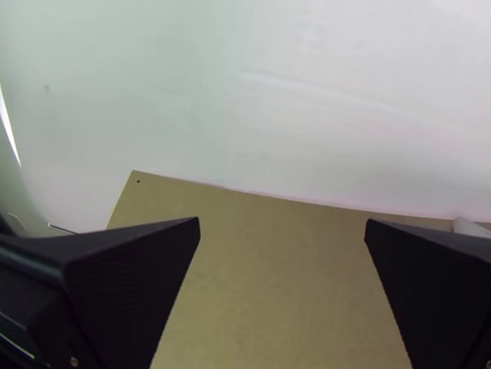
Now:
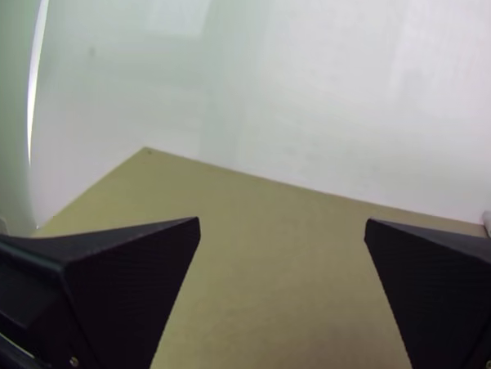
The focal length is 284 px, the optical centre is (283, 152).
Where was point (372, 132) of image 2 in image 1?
[376, 146]
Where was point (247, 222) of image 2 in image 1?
[243, 272]
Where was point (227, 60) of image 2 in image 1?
[202, 80]
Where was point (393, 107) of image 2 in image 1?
[404, 122]
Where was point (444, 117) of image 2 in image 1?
[459, 128]
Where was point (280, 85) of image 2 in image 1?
[270, 105]
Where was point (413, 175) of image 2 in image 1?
[415, 180]
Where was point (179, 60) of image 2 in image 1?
[145, 83]
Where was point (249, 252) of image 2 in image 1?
[246, 313]
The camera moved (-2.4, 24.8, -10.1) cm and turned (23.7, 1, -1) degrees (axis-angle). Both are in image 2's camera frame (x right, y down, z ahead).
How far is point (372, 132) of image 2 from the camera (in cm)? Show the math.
Match in image 1: (376, 146)
Lens distortion: small
With the camera's turn undone = (376, 146) rotated by (-23.7, -1, 1) degrees = (377, 271)
Shift in y = 271 − 132 = 139 px
Pixels from centre = 271 − 152 = 119 px
Depth = (focal length × move down − pixels from centre × move ahead) / shift = (284 × 24.8 − 119 × (-10.1)) / 139 = (7043.2 − (-1201.9)) / 139 = 8245.1 / 139 = 59.3 cm
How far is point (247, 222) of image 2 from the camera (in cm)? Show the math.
Match in image 1: (243, 272)
Lens distortion: too large to triangulate
Depth ≈ 41.9 cm
